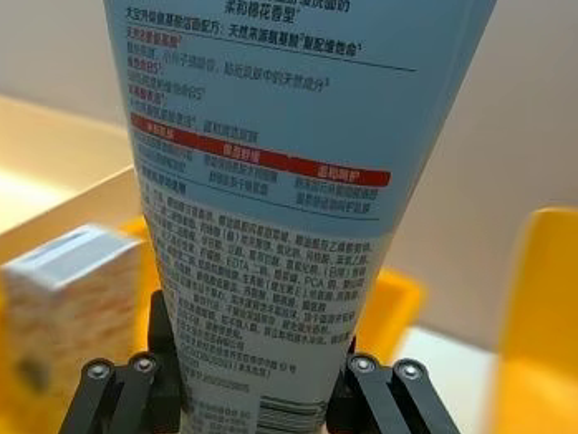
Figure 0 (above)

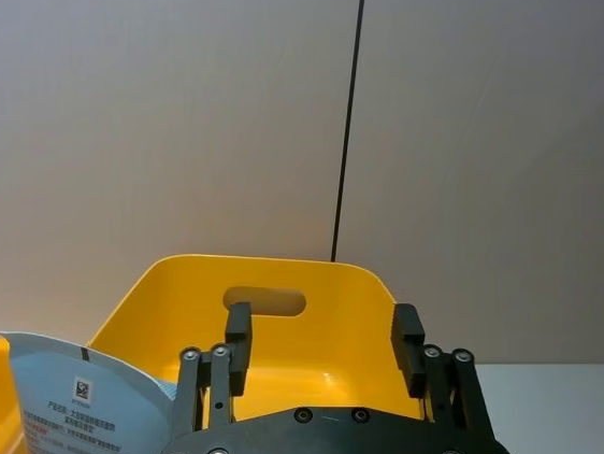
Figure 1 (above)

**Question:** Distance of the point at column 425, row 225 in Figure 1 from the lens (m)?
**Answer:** 0.415 m

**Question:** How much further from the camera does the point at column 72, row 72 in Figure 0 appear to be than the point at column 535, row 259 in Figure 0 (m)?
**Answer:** 0.124 m

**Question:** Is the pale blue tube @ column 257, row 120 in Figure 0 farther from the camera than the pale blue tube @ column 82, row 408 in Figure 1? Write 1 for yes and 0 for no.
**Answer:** 0

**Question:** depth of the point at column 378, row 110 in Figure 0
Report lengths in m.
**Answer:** 0.113 m

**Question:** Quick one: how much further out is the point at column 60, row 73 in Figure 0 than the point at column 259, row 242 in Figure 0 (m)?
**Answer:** 0.431 m

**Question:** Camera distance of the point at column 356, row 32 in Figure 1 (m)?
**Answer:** 0.354 m

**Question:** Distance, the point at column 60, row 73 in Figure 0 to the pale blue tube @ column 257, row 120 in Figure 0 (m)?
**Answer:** 0.499 m

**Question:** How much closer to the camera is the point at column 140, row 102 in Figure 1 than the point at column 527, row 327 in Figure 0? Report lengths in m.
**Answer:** 0.102 m

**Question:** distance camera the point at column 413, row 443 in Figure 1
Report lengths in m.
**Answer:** 0.110 m

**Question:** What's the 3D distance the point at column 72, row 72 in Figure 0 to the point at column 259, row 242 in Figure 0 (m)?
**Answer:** 0.483 m

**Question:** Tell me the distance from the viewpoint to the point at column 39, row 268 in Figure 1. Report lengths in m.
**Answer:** 0.385 m

